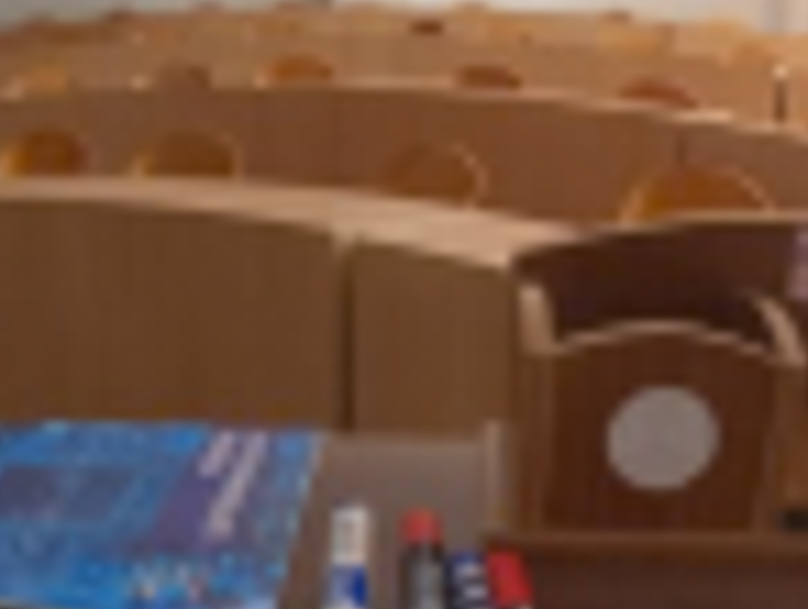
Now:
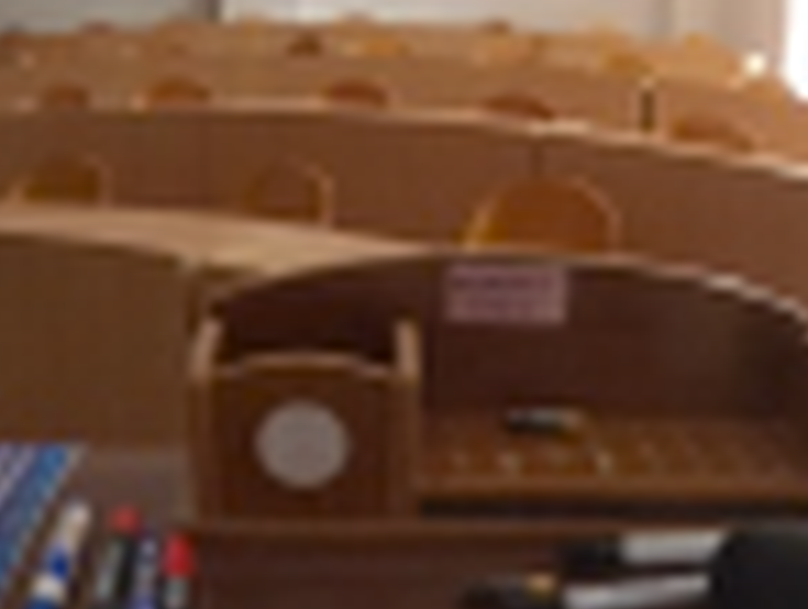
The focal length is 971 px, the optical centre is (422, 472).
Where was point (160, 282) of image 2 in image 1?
[312, 260]
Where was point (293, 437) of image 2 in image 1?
[650, 428]
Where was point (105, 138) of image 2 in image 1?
[230, 115]
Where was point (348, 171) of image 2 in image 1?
[492, 151]
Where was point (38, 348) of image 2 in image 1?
[171, 328]
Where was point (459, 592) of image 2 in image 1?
out of view
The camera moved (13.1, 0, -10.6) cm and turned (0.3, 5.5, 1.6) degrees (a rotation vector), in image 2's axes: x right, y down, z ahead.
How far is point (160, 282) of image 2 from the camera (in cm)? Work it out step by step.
Match in image 1: (312, 260)
Lens distortion: too large to triangulate
Depth by eye ≈ 183.2 cm
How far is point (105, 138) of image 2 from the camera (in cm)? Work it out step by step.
Match in image 1: (230, 115)
Lens distortion: too large to triangulate
Depth by eye ≈ 314.5 cm
